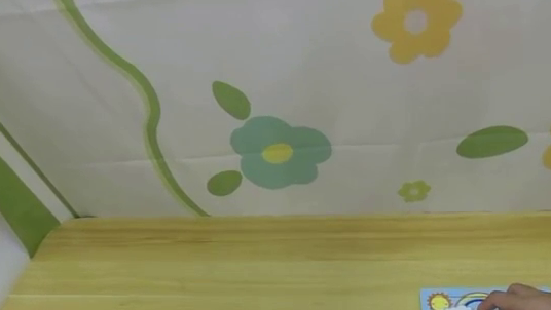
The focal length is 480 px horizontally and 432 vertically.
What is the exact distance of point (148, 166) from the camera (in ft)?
2.119

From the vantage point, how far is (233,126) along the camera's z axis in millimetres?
574

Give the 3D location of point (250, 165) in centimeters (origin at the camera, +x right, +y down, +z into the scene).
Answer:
(-3.0, 1.6, 61.5)

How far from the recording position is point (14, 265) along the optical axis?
638mm

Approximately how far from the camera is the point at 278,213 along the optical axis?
2.216ft

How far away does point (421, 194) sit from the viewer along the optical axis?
61.4 centimetres

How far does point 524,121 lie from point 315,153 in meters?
0.240

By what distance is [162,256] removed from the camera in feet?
2.095

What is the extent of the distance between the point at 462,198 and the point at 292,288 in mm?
260

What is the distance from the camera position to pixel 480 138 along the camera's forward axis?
21.20 inches

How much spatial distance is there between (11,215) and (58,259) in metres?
0.097

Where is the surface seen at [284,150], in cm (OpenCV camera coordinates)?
(1.2, -0.5, 59.5)

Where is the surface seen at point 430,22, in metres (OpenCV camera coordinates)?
(0.144, -0.134, 0.460)

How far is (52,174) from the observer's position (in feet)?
2.254

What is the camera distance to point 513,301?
0.423m
